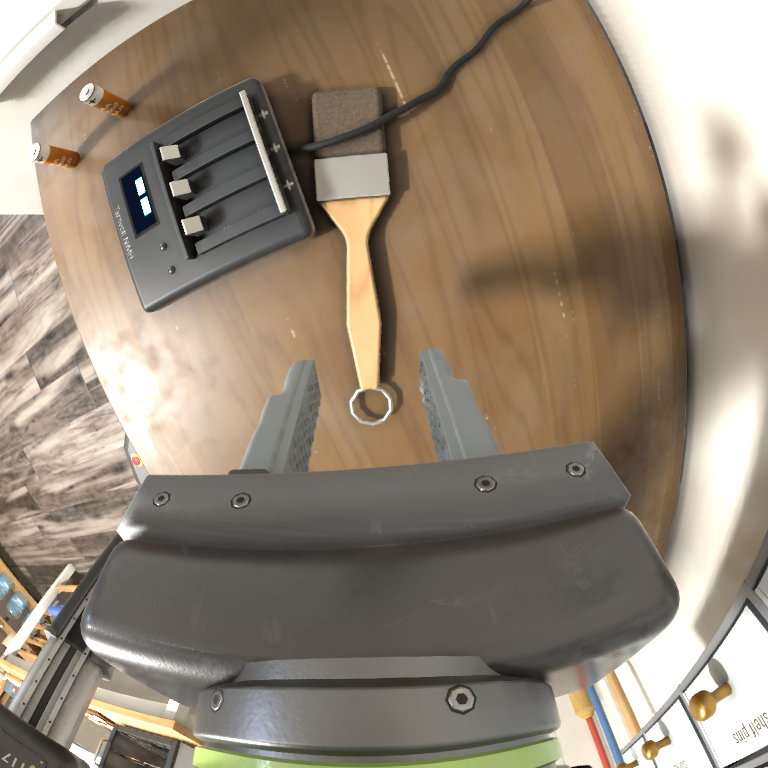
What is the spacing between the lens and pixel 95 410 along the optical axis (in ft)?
3.984

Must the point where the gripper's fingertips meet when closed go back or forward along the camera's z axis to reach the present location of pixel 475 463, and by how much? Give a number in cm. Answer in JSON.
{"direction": "back", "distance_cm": 8.8}

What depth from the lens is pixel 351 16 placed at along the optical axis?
0.165 metres

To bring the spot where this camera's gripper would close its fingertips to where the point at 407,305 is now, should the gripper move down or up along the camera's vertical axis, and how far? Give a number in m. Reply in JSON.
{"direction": "up", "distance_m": 0.047}

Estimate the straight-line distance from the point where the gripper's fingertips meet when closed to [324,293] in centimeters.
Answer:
9.5

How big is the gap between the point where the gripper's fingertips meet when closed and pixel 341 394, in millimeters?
97

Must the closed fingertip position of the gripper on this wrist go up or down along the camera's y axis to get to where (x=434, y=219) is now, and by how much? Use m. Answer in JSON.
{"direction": "up", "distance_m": 0.101}

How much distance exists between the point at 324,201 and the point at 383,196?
0.036 metres

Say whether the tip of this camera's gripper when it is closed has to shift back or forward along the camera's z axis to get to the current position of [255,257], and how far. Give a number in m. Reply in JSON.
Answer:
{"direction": "forward", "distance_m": 0.040}

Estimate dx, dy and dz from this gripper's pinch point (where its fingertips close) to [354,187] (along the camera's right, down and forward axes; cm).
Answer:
(-1.1, -11.4, 3.6)

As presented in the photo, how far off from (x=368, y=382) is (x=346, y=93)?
0.629ft

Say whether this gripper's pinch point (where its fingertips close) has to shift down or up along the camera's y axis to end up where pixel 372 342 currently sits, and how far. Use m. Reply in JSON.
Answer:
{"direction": "up", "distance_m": 0.022}

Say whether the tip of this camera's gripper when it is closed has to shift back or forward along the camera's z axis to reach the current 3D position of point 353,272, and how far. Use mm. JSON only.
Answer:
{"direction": "forward", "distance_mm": 55}

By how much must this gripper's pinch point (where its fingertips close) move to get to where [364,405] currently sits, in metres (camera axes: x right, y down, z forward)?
(-0.007, 0.020, 0.097)

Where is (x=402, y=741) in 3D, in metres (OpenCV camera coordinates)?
(0.002, 0.038, 0.026)

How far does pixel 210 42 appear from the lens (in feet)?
0.541

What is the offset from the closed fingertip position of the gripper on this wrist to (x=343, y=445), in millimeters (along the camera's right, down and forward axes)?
(-23, 50, 107)

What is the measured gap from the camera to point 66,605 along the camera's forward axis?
0.471 meters

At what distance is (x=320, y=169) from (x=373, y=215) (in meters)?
0.044

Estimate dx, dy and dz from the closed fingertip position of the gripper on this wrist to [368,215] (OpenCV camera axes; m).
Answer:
(-0.003, -0.098, 0.044)
